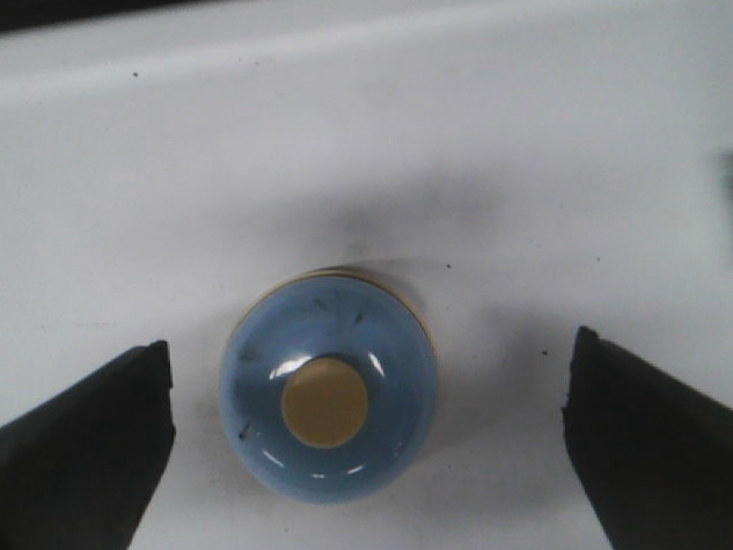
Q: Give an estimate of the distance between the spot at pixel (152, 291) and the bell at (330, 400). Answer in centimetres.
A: Around 7.3 cm
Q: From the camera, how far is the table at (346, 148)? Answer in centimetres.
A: Around 17.9 cm
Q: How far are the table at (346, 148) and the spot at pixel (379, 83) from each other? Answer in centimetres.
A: Around 2.4 cm
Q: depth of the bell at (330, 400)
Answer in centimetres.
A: Around 13.6 cm
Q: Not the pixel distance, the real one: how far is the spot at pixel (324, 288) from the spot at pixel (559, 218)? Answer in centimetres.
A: Around 8.2 cm
